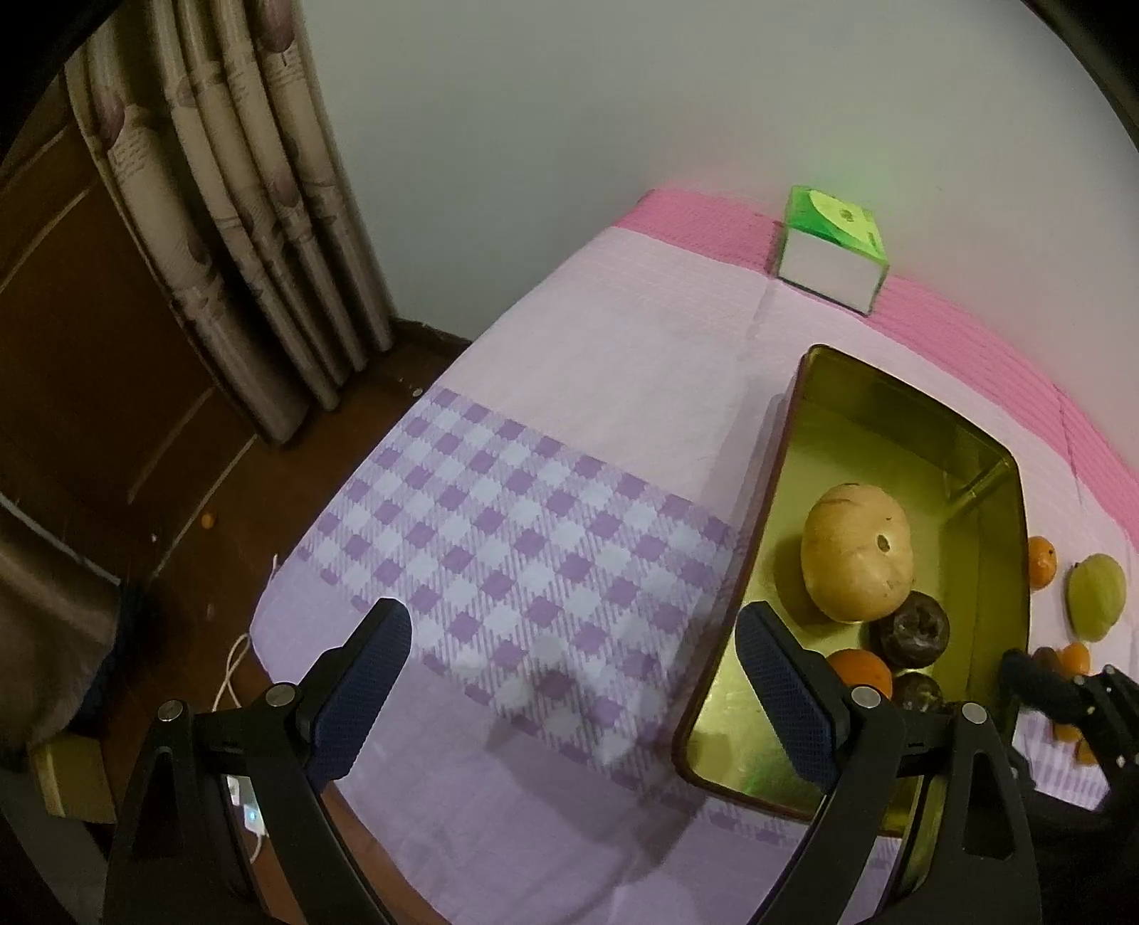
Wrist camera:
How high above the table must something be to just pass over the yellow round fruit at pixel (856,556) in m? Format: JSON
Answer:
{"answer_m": 0.050}
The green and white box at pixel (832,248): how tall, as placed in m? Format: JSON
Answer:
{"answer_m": 0.063}
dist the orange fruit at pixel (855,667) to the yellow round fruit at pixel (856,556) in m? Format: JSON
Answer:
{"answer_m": 0.048}
